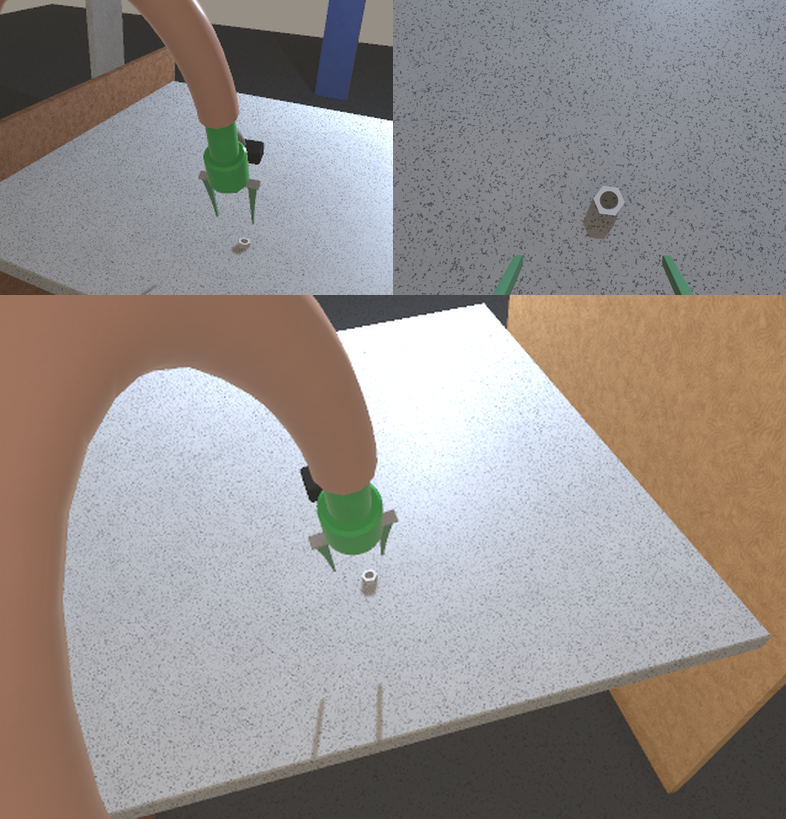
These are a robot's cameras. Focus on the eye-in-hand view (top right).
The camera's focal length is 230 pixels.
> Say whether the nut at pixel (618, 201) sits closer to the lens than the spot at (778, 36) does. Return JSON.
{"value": true}
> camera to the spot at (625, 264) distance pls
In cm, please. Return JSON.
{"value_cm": 16.3}
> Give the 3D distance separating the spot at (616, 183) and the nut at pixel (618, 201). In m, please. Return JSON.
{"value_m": 0.016}
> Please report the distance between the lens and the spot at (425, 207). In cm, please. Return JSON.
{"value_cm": 16.6}
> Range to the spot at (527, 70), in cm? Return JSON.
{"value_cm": 19.0}
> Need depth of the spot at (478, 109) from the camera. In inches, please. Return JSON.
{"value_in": 7.2}
